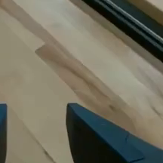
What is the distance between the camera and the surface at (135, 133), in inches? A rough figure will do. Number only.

15

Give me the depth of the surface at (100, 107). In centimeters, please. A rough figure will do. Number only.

38

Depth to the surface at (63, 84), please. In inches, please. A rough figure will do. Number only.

15

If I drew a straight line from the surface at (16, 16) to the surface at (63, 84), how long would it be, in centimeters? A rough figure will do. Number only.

16

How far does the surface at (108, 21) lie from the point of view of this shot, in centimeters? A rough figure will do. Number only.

47

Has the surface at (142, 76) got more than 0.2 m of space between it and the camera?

Yes.

